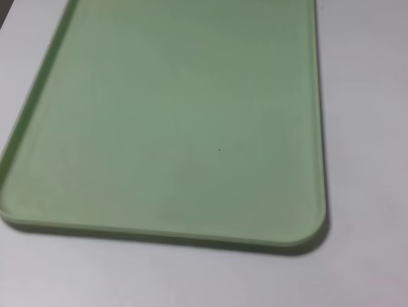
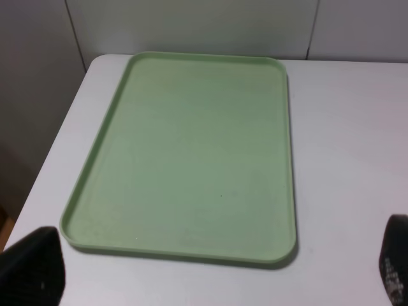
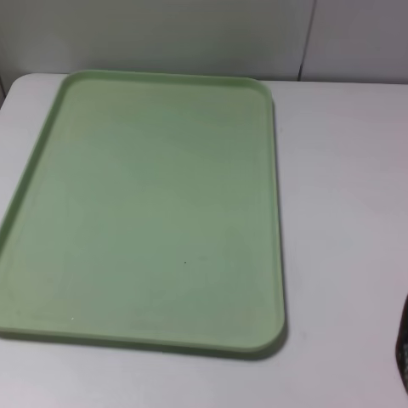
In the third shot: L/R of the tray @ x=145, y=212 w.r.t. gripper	left
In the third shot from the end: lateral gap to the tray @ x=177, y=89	left: 22 mm
